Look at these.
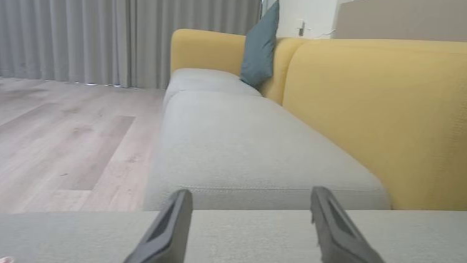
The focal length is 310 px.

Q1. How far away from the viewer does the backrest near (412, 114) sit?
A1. 0.71 meters.

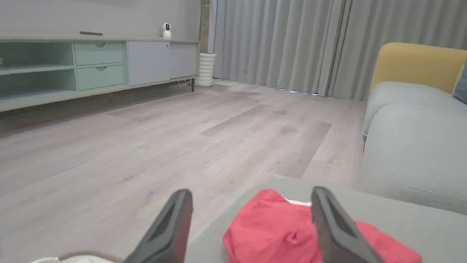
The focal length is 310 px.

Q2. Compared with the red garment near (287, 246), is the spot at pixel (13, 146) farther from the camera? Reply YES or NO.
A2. YES.

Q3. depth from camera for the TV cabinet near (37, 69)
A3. 1.75 meters.

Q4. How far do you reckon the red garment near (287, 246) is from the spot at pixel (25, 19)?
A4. 2.32 meters.

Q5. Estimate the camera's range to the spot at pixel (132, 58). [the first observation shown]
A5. 3.58 meters.

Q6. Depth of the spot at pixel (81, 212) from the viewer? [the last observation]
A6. 1.04 meters.

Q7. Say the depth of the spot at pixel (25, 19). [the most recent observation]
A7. 2.01 meters.

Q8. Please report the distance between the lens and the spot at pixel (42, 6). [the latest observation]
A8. 2.09 meters.

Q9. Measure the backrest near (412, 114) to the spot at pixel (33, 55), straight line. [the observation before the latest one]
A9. 3.78 meters.

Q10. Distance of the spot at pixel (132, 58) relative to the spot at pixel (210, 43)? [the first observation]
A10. 1.20 meters.

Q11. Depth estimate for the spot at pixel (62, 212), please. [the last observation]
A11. 1.04 meters.

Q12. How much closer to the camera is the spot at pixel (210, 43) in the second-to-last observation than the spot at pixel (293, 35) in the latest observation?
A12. 0.98 meters.

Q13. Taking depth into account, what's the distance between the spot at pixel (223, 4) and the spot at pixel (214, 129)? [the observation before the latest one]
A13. 3.04 meters.

